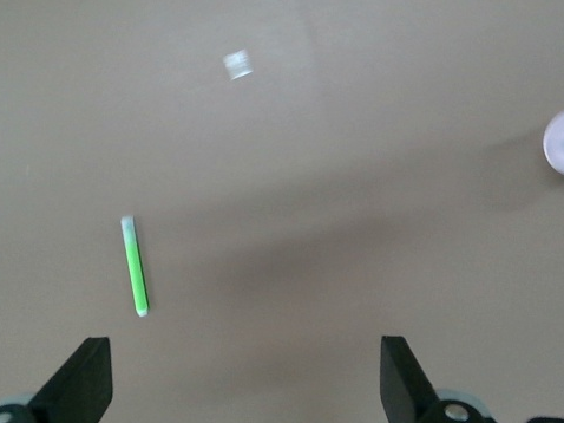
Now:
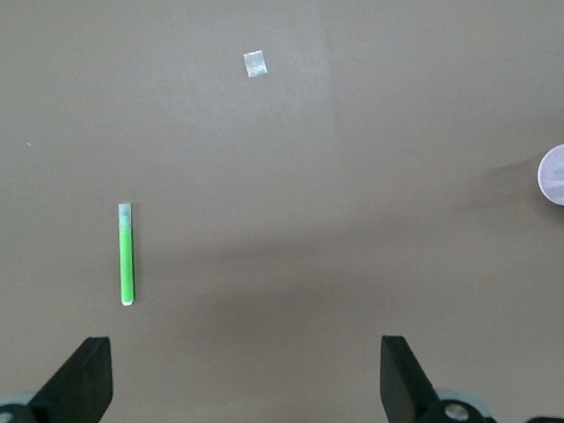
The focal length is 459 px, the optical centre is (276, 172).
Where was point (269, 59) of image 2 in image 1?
[252, 58]
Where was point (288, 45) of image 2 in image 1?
[269, 41]
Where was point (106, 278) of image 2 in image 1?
[119, 289]
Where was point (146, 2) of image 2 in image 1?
[121, 14]
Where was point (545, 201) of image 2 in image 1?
[552, 172]
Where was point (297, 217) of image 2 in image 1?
[298, 214]
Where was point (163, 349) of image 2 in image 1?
[181, 351]
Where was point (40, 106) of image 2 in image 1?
[32, 131]
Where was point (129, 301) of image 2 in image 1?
[143, 312]
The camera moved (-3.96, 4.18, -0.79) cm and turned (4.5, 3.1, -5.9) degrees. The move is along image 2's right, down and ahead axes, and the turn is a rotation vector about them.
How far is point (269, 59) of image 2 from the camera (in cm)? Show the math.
Match in image 1: (252, 58)
Lens distortion: small
Corrected for the turn = (252, 58) rotated by (-4.5, -3.1, 5.9) degrees = (238, 92)
Shift in y = 92 - 59 = 33 px
Pixels from centre = 92 - 172 = -80 px
Depth = (focal length * move down - pixels from centre * move ahead) / shift = (459 * 4.18 - (-80) * (-0.79)) / 33 = (1918.62 - 63.2) / 33 = 1855.42 / 33 = 56.2 cm
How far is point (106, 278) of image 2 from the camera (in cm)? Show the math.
Match in image 1: (119, 289)
Lens distortion: small
Corrected for the turn = (119, 289) rotated by (-4.5, -3.1, 5.9) degrees = (73, 312)
Shift in y = 312 - 278 = 34 px
Pixels from centre = 312 - 172 = 140 px
Depth = (focal length * move down - pixels from centre * move ahead) / shift = (459 * 4.18 - 140 * (-0.79)) / 34 = (1918.62 - (-110.6)) / 34 = 2029.22 / 34 = 59.7 cm
